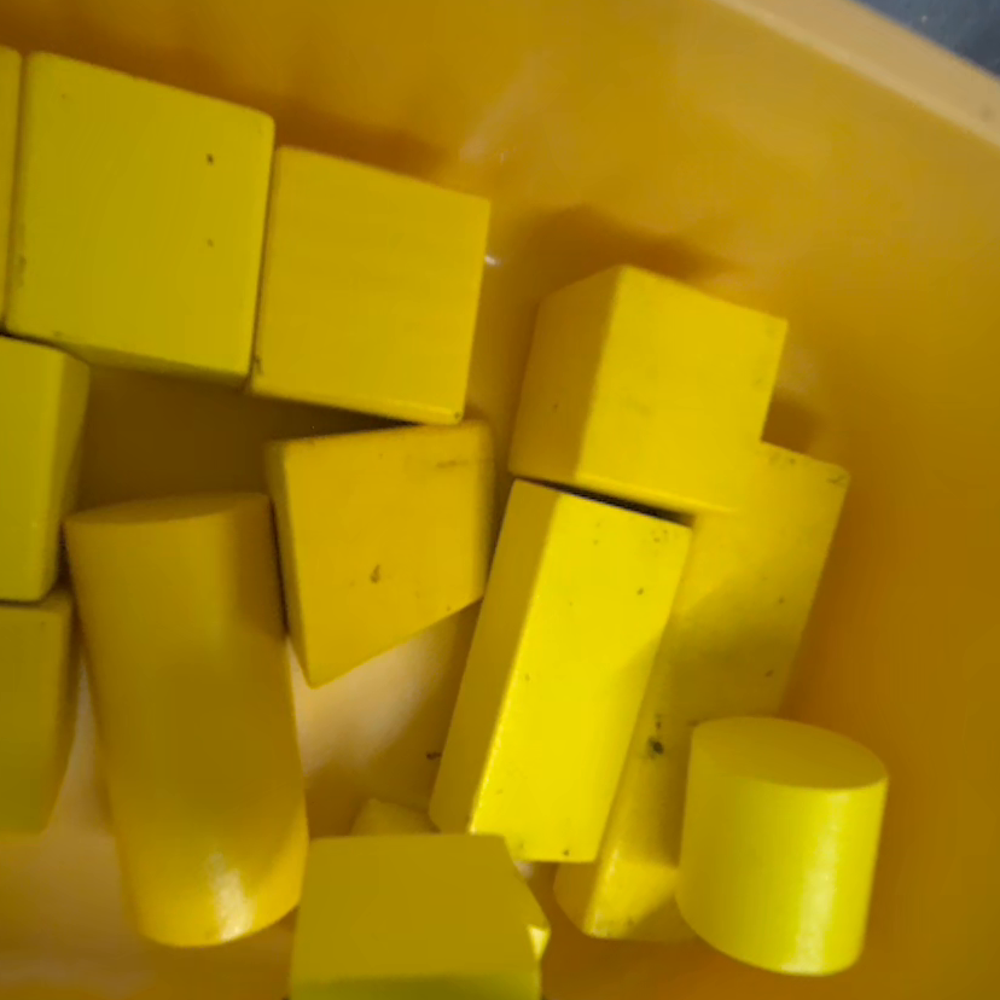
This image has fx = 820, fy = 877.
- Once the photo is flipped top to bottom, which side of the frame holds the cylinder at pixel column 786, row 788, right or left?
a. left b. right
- b. right
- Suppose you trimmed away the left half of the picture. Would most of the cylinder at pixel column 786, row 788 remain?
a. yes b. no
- a. yes
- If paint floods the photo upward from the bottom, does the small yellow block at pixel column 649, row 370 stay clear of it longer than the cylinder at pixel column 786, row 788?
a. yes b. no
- a. yes
